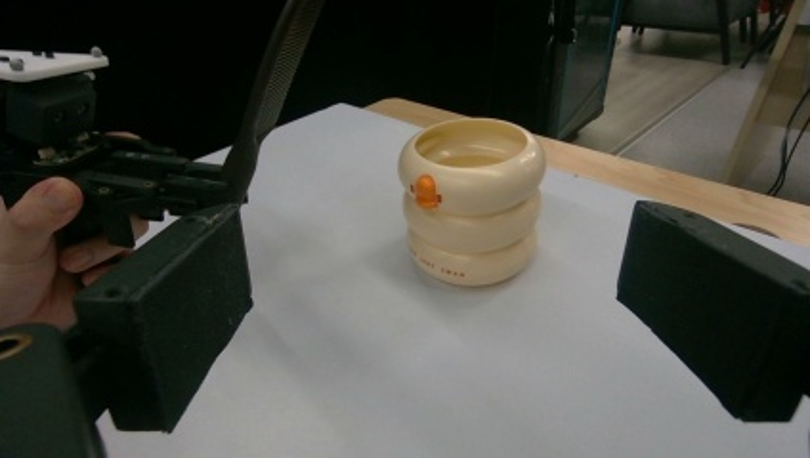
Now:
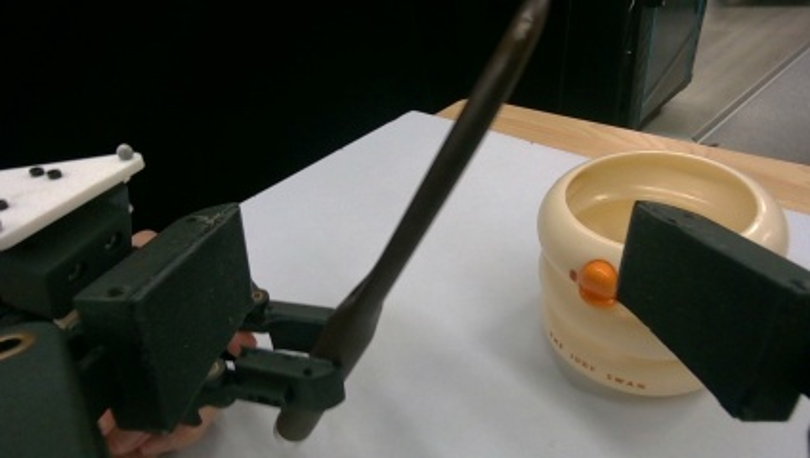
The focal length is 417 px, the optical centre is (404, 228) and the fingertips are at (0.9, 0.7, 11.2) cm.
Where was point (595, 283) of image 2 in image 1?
[423, 190]
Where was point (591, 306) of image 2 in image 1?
[423, 209]
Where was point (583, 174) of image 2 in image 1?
[433, 132]
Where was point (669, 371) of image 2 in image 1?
[480, 261]
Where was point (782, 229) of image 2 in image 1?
[535, 160]
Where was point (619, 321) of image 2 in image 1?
[442, 221]
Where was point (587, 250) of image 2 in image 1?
[420, 171]
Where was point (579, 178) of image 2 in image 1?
[430, 135]
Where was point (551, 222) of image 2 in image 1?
[403, 159]
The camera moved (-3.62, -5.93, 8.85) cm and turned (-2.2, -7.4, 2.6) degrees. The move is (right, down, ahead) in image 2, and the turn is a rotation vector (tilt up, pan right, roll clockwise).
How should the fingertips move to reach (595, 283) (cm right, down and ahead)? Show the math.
Match in image 1: (423, 190)
Lens distortion: small
With the camera's turn undone = (423, 190) rotated by (2.2, 7.4, -2.6) degrees = (476, 171)
Disparity in x = 476 - 595 = -119 px
Pixels from centre = 476 - 404 = 72 px
Depth = (focal length * move right - pixels from centre * move ahead) / disparity = (417 * (-3.62) - 72 * 8.85) / (-119) = (-1509.54 - 637.2) / (-119) = -2146.74 / (-119) = 18.0 cm
Right of the camera = (x - centre x) * depth / focal length = (595 - 404) * 18.0 / 417 = 8.2 cm
Down from the camera = (y - centre y) * depth / focal length = (283 - 228) * 18.0 / 417 = 2.4 cm
From the fingertips = (right, down, depth) - fingertips = (8.2, 2.4, 18.0) - (0.9, 0.7, 11.2) = (7.3, 1.7, 6.8) cm
If I closed now, would that point be between the fingertips? no
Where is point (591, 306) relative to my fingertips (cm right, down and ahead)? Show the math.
Match in image 1: (423, 209)
Lens distortion: small
With the camera's turn undone = (423, 209) rotated by (2.2, 7.4, -2.6) degrees = (476, 190)
Disparity in y = 190 - 306 = -116 px
Pixels from centre = 190 - 228 = -38 px
Depth = (focal length * move down - pixels from centre * move ahead) / disparity = (417 * (-5.93) - (-38) * 8.85) / (-116) = (-2472.81 - (-336.3)) / (-116) = -2136.51 / (-116) = 18.4 cm
Right of the camera = (x - centre x) * depth / focal length = (591 - 404) * 18.4 / 417 = 8.3 cm
Down from the camera = (y - centre y) * depth / focal length = (306 - 228) * 18.4 / 417 = 3.4 cm
From the fingertips = (right, down, depth) - fingertips = (8.3, 3.4, 18.4) - (0.9, 0.7, 11.2) = (7.4, 2.7, 7.2) cm
If I closed now, would that point be between the fingertips? no
